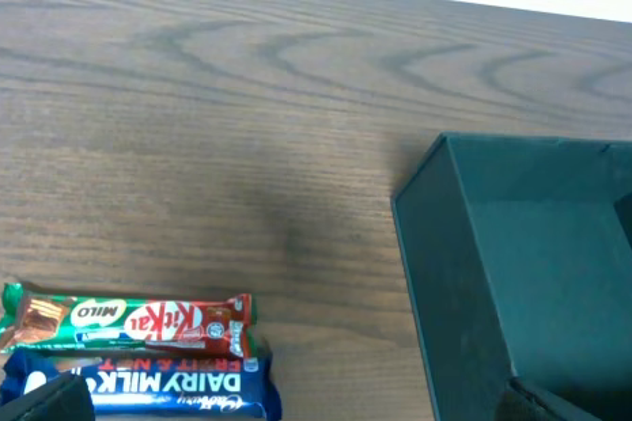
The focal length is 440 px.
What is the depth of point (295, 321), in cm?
27.6
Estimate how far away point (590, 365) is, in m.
0.300
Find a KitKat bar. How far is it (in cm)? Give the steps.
Position in the image: (52, 319)
Edges: (3, 317), (252, 323)
Size in pixels = sqrt((252 - 3)^2 + (323 - 317)^2) = 249 px
Real size ≈ 13.2 cm
Depth = focal length * real size / size in pixels = 440 * 13.2 / 249 = 23.3 cm
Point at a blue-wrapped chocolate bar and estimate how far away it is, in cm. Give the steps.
Position in the image: (165, 386)
Edges: (3, 383), (275, 389)
Size in pixels = sqrt((275 - 3)^2 + (389 - 383)^2) = 272 px
Real size ≈ 13.7 cm
Depth = focal length * real size / size in pixels = 440 * 13.7 / 272 = 22.2 cm
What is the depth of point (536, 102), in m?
0.409
